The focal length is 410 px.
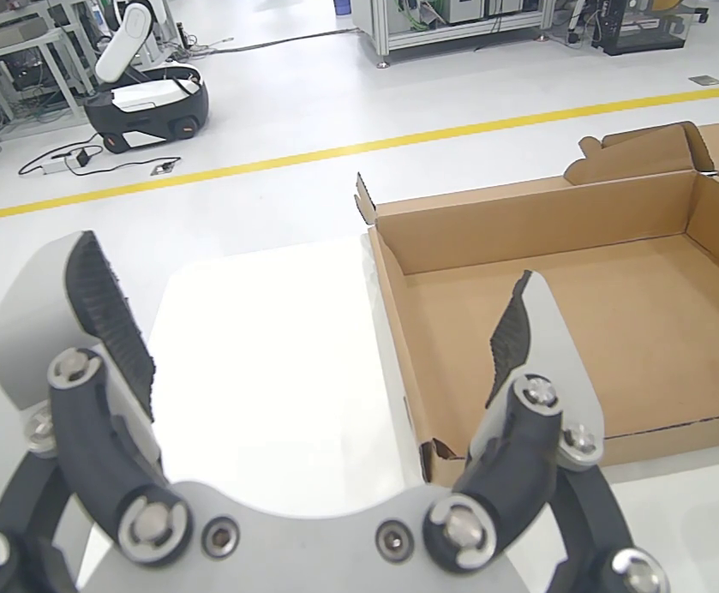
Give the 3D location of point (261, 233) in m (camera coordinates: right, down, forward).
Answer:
(-0.396, -0.255, 1.629)

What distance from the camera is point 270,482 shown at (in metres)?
0.304

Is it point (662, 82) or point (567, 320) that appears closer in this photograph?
point (567, 320)

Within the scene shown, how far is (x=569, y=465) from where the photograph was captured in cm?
8.4

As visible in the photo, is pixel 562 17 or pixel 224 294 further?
pixel 562 17

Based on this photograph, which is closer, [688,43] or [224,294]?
[224,294]

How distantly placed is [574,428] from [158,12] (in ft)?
9.282

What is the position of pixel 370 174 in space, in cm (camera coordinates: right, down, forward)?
(5.3, -55.4, 184.4)

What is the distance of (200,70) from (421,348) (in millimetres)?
3753

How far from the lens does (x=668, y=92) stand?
2.078 m

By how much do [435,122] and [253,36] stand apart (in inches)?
109.36

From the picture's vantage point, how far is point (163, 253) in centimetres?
159.9

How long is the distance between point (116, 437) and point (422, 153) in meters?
2.002

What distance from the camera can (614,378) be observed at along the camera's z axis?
1.078 ft

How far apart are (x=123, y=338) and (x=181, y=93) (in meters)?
2.531

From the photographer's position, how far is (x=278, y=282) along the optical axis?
0.441 metres

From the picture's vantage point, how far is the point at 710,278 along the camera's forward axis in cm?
38.6

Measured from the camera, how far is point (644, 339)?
13.74 inches

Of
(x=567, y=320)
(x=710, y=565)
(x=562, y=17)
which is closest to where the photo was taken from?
(x=710, y=565)

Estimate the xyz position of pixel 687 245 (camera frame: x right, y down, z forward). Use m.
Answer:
(0.318, -0.050, 0.419)

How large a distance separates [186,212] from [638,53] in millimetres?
2768

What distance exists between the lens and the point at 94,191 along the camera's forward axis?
79.10 inches

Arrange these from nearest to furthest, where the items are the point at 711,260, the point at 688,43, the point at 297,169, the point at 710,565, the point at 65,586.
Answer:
the point at 65,586 → the point at 710,565 → the point at 711,260 → the point at 297,169 → the point at 688,43
